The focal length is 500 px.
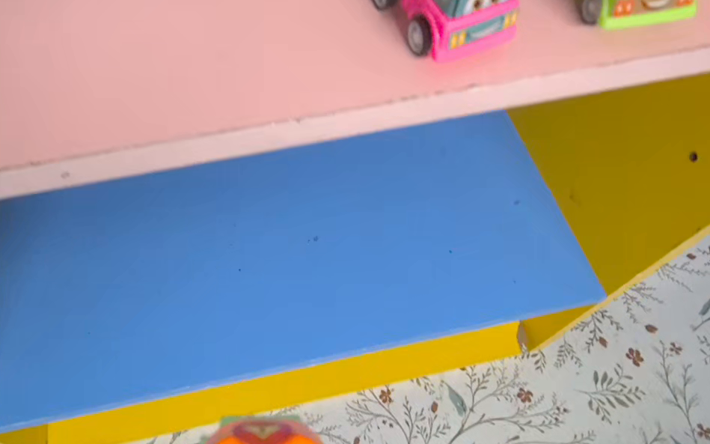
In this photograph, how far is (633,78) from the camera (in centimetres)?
18.8

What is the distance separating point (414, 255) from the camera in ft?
1.434

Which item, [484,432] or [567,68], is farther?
[484,432]

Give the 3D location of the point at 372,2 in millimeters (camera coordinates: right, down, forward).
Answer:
(5, -72, 179)

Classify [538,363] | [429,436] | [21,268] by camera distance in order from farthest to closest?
[538,363] → [429,436] → [21,268]

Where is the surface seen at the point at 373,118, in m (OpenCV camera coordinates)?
(0.005, -0.031, 0.161)

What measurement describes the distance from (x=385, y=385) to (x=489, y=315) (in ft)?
0.495

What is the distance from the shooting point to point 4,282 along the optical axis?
0.366 meters

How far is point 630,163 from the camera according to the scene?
401mm

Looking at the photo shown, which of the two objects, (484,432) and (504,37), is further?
(484,432)

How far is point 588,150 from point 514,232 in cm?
8.2

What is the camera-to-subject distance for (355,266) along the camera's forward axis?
0.423 metres

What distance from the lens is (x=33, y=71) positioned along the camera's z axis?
0.145 m

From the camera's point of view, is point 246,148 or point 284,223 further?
point 284,223

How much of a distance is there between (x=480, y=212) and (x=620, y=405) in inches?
9.79

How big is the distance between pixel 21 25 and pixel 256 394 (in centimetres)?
40.6

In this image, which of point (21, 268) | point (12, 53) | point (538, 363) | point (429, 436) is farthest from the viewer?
point (538, 363)

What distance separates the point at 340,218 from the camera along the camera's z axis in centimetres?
44.3

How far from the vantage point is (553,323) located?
20.48 inches

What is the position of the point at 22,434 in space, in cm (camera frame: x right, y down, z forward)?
(-27.9, 16.8, 38.6)

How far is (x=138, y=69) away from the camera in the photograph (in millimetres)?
152

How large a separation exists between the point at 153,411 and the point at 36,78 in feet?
1.306

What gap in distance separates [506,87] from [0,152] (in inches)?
6.14
